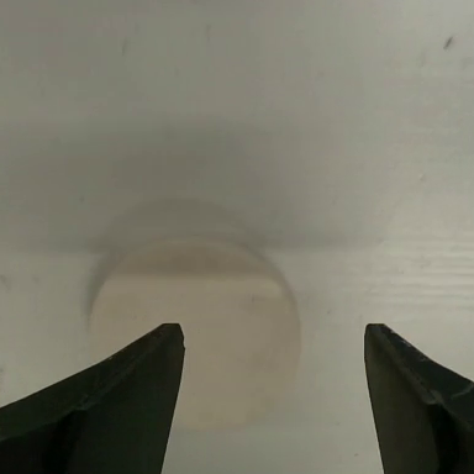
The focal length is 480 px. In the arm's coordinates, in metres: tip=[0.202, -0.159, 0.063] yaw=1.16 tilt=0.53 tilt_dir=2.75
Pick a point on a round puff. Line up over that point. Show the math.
Round puff: pixel (195, 330)
Going straight down, the gripper lands at: (276, 278)
Error right in the picture ≈ -0.035 m
Error up in the picture ≈ -0.024 m
Picture right, in the arm's axes = (cos(yaw), sin(yaw)) = (cos(1.16), sin(1.16)) = (0.399, 0.917)
Picture up, in the arm's axes = (-sin(yaw), cos(yaw)) = (-0.917, 0.399)
Move = error right * picture right + error up * picture up = -0.035 * (0.399, 0.917) + (-0.024) * (-0.917, 0.399) = (0.008, -0.042) m
Target = tip + move = (0.202, -0.159) + (0.008, -0.042) = (0.210, -0.201) m
Length of the move = sqrt(0.008^2 + (-0.042)^2) = 0.043 m
Lined up already (within 0.02 m)? 0.043 >= 0.02, so no
